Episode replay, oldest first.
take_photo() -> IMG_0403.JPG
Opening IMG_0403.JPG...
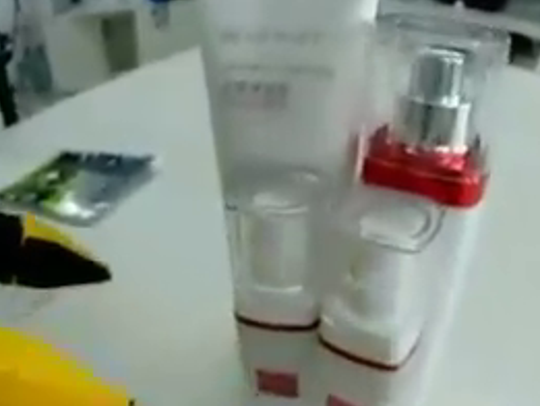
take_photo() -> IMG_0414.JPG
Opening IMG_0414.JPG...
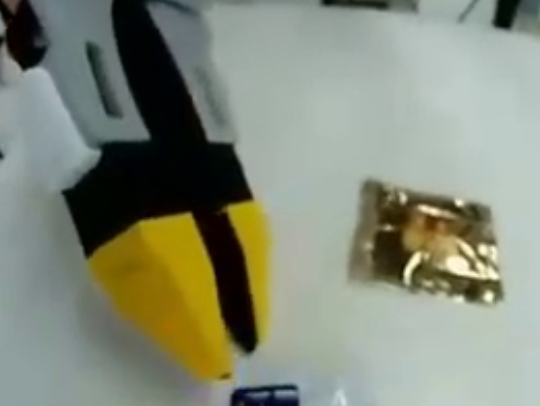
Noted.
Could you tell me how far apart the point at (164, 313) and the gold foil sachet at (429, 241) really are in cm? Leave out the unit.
12.3
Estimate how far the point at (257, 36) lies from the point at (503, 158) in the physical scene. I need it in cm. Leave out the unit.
22.3
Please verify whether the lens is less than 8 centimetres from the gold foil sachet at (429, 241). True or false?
false
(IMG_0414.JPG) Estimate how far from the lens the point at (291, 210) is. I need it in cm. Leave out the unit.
19.5
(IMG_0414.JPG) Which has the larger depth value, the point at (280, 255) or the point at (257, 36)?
point at (257, 36)
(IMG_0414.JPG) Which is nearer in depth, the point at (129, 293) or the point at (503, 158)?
point at (129, 293)
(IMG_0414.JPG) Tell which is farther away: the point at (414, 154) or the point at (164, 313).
point at (414, 154)
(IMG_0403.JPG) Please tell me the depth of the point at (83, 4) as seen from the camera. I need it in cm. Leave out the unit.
318.9
